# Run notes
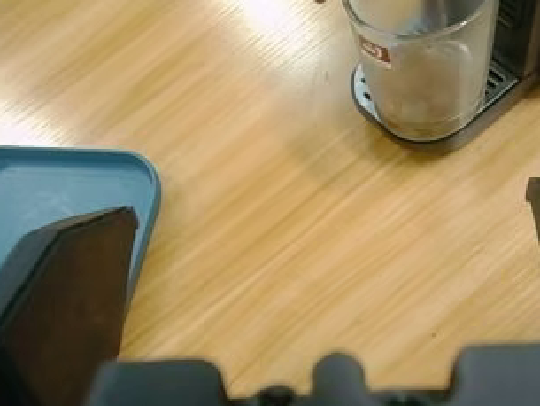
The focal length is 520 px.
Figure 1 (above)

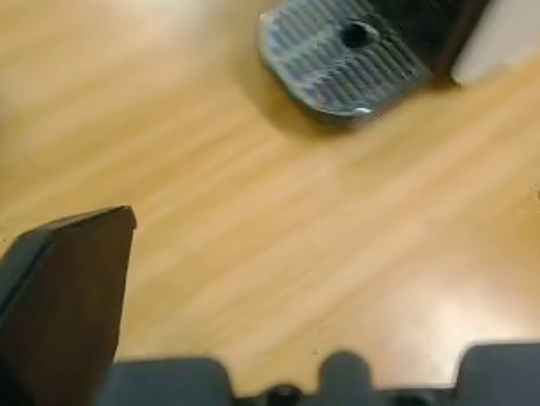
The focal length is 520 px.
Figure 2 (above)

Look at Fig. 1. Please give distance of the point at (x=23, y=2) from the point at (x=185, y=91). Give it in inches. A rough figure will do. 8 inches
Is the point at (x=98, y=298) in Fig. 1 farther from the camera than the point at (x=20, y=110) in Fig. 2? no
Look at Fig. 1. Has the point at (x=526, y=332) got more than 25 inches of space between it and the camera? no
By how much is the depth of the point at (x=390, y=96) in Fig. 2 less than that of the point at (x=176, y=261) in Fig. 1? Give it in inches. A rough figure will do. 2 inches
